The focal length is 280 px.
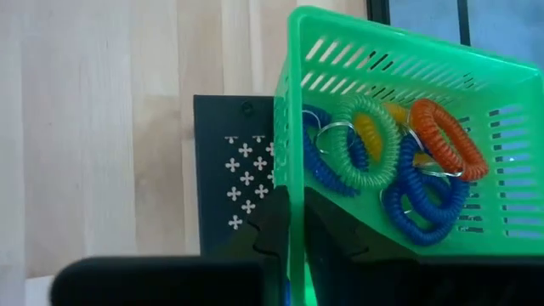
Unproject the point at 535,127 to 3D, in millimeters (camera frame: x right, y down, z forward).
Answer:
(155, -14, 160)

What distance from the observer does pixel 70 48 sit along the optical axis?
268mm

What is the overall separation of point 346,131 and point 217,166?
75 mm

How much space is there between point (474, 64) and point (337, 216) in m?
0.139

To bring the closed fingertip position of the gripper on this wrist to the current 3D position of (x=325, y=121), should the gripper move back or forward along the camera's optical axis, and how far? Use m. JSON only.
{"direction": "forward", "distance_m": 0.051}

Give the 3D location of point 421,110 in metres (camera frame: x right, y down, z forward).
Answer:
(0.092, -0.025, 0.168)

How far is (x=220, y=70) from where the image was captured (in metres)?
0.309

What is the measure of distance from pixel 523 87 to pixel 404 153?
0.279 feet

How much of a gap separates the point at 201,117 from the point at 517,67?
0.181 metres

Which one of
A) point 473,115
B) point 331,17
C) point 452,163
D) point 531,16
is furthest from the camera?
point 531,16

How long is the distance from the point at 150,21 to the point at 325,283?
311mm

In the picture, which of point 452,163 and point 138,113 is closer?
point 452,163

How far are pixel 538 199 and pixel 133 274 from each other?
211mm

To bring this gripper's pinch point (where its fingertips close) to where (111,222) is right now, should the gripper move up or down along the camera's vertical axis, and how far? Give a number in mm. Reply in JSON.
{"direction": "down", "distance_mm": 52}

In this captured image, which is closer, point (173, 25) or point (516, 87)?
point (516, 87)

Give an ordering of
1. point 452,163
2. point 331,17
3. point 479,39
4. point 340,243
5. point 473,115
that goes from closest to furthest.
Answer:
1. point 340,243
2. point 331,17
3. point 452,163
4. point 473,115
5. point 479,39

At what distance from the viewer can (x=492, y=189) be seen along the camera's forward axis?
0.176 metres

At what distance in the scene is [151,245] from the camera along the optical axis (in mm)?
282

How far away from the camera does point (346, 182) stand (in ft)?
0.505

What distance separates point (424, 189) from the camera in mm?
170

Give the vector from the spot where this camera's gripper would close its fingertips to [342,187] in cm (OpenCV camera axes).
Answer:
(3.0, 0.2, 4.6)

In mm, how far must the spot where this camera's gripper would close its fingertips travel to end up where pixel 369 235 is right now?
45

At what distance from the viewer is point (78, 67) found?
0.269 meters

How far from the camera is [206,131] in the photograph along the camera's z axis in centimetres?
15.2

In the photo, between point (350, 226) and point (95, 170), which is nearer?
point (350, 226)

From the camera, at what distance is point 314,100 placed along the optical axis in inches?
6.56

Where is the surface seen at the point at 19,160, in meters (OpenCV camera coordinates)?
(-0.233, 0.009, 0.253)
